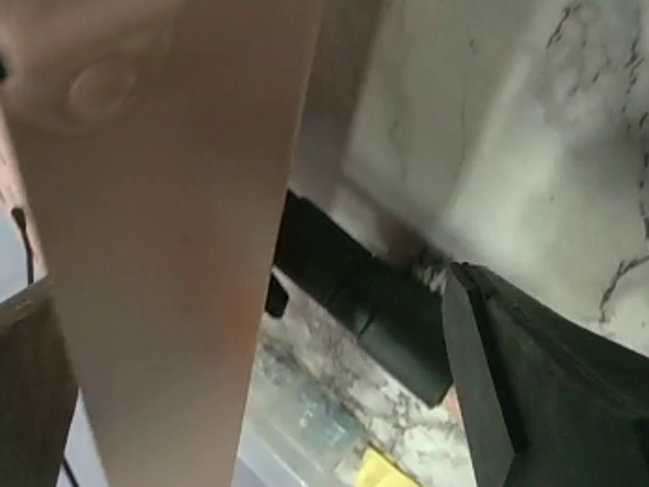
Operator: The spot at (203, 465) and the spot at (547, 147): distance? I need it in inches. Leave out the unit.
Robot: 4.5
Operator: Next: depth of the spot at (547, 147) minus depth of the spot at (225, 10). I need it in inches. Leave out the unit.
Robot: 3.4
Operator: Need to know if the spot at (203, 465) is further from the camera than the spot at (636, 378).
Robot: yep
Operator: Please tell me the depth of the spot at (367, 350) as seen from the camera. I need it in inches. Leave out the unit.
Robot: 8.2
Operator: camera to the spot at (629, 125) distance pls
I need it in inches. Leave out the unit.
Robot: 5.2
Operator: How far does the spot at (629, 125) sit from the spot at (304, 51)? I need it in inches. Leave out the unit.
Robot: 3.1
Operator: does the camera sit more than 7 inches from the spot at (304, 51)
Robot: nope
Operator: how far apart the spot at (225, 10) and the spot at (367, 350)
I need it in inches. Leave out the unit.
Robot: 6.0
